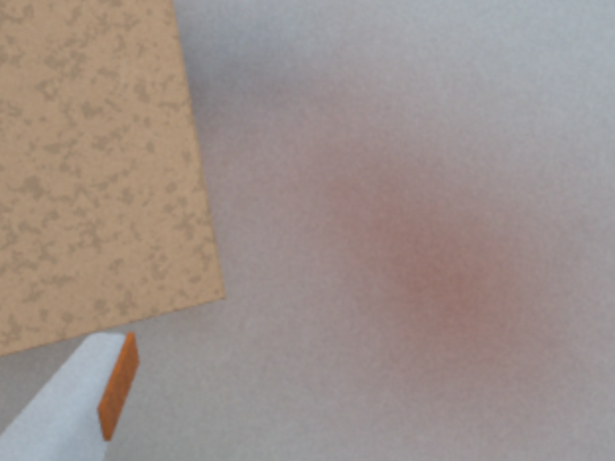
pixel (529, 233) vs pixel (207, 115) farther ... pixel (529, 233)
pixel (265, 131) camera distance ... 20.7 cm
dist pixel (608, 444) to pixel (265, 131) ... 15.7 cm
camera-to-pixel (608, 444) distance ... 27.7 cm
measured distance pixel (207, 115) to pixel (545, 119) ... 9.1 cm
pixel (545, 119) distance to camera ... 22.7 cm
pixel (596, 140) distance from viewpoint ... 23.4 cm
